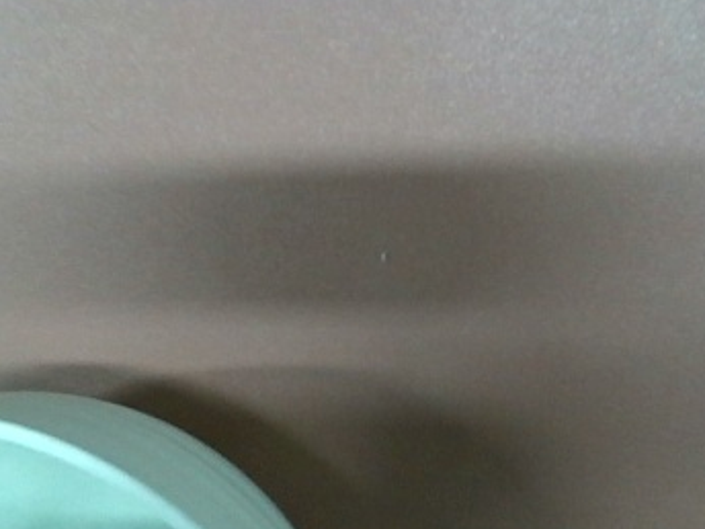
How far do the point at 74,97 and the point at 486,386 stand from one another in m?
0.105

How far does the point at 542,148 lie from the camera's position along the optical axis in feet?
0.496

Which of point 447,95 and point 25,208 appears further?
point 25,208

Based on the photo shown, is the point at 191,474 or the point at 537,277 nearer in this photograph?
the point at 191,474

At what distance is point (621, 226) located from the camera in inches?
5.94

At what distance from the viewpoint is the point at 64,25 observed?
16.7cm

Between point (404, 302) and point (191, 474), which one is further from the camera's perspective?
point (404, 302)

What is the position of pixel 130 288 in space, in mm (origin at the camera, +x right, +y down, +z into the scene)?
(-49, 5, 176)

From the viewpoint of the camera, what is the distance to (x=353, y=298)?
6.50 inches

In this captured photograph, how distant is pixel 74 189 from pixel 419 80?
7.8 cm

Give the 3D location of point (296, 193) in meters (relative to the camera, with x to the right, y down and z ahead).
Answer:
(-0.011, -0.014, 0.163)

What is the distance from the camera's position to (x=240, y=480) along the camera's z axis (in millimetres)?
136

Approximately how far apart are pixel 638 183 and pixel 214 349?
3.70 inches

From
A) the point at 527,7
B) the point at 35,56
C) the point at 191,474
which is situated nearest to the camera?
the point at 191,474

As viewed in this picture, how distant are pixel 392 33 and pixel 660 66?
0.162 feet

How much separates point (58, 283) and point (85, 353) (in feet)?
0.055

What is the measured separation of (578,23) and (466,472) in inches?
3.62

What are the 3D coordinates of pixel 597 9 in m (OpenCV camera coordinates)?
(0.044, -0.046, 0.145)

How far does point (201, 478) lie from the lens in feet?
0.417

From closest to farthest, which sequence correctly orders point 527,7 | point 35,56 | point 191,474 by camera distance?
1. point 191,474
2. point 527,7
3. point 35,56

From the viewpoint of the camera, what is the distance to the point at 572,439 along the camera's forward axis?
16.1 cm

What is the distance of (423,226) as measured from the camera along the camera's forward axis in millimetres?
159

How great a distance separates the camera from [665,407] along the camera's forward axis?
0.156 m
